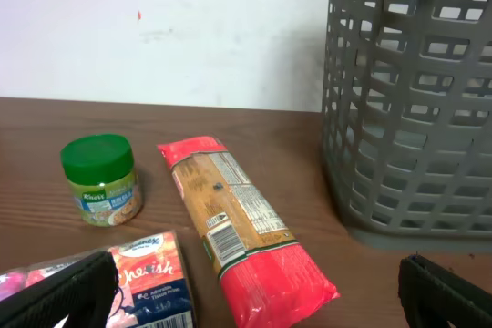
If a crop mistakenly cut the long multicoloured tissue pack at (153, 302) out of the photo, which half was kept, right or left?

right

Between saying the long multicoloured tissue pack is on the photo's right and saying it is on the photo's left, which is accurate, the first or the second?

the second

If this image were displayed mirrored, would the jar show up on the left or right half?

right

Tapping the jar on its right edge sends it which way, away from the centre or toward the centre of the image?

away from the centre

